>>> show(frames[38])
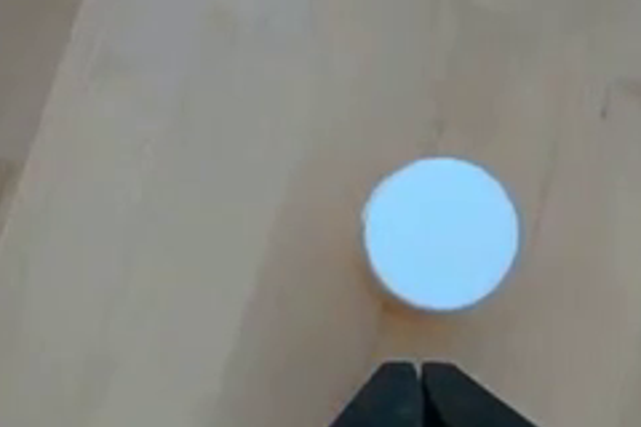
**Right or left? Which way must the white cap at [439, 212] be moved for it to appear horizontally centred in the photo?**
Left.

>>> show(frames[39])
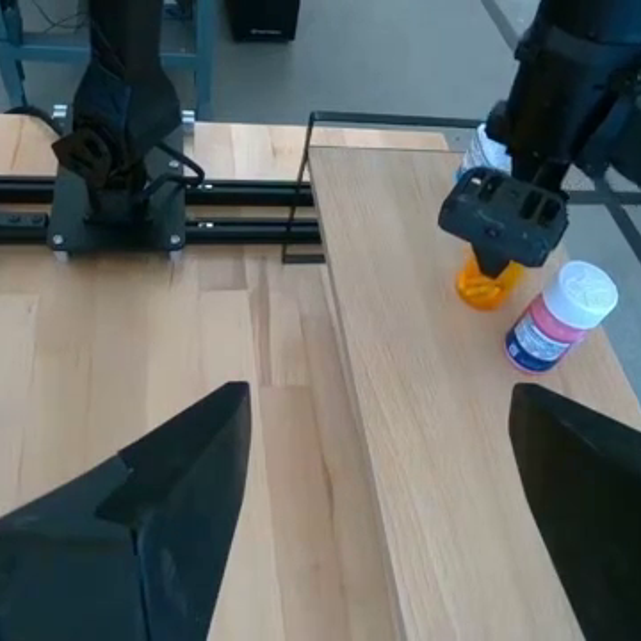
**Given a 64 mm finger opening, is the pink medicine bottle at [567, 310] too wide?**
No.

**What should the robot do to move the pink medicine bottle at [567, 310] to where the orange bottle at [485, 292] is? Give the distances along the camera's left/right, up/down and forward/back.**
Left: 29 mm, up: 13 mm and forward: 68 mm.

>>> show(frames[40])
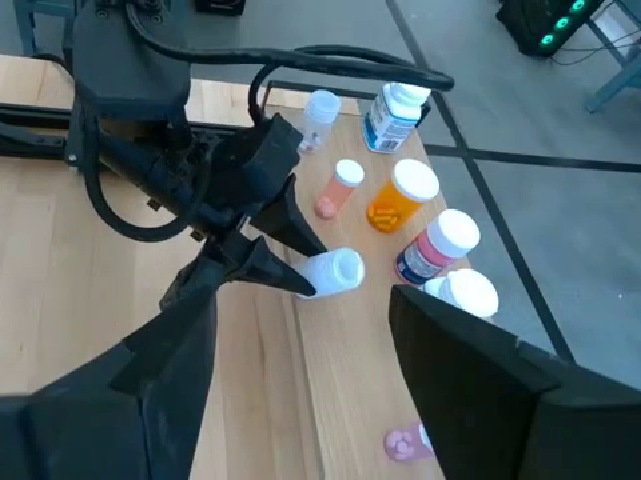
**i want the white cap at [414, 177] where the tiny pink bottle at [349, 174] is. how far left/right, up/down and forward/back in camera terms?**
Left: 62 mm, up: 2 mm and back: 13 mm.

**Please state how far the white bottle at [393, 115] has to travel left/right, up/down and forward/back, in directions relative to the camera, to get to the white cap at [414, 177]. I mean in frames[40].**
Right: 3 mm, down: 73 mm and back: 55 mm.

